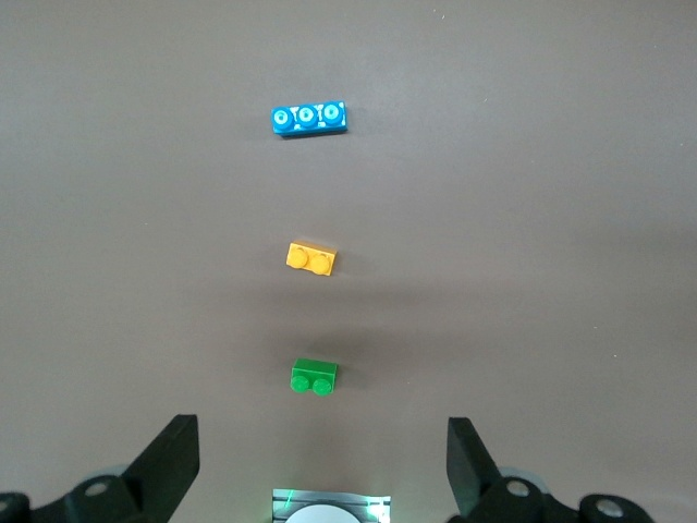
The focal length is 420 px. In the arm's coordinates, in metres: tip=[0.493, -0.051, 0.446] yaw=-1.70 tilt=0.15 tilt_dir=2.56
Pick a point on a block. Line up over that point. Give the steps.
Block: at (310, 119)
Where the gripper would land: (365, 239)
Gap right in the image ≈ -0.064 m
Gap up in the image ≈ 0.162 m
Image right, in the arm's axes = (cos(yaw), sin(yaw)) = (cos(-1.70), sin(-1.70)) = (-0.129, -0.992)
Image up, in the arm's axes = (-sin(yaw), cos(yaw)) = (0.992, -0.129)
Move = gap right · image right + gap up · image up = -0.064 · (-0.129, -0.992) + 0.162 · (0.992, -0.129) = (0.169, 0.043) m
Target = tip + move = (0.493, -0.051) + (0.169, 0.043) = (0.662, -0.008) m
Distance to move = √(0.169² + 0.043²) = 0.174 m
Lined up already (within 0.02 m)? 0.174 ≥ 0.02, so no
